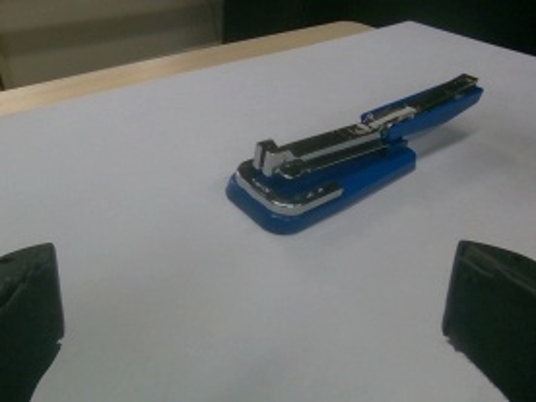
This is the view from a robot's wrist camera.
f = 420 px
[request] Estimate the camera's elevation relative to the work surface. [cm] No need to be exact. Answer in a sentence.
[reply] It's 16 centimeters up.
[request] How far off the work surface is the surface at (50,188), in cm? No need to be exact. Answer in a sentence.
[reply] Its height is 0 centimeters.
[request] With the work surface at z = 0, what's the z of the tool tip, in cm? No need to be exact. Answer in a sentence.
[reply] The tips are 8 centimeters up.
